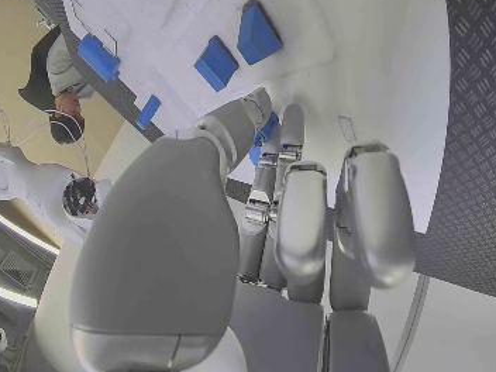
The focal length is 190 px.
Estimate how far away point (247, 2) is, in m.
0.078
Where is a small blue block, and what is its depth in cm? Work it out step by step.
Position in the image: (258, 40)
Opposite edges: (242, 13), (266, 56)
Span in the image = sqrt((266 - 242)**2 + (56 - 13)**2) = 49 px
Actual span ~ 2.1 cm
Distance = focal length * actual span / span in the image = 190 * 2.1 / 49 = 8.1 cm
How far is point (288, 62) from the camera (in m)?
0.092
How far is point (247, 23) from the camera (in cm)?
7.8
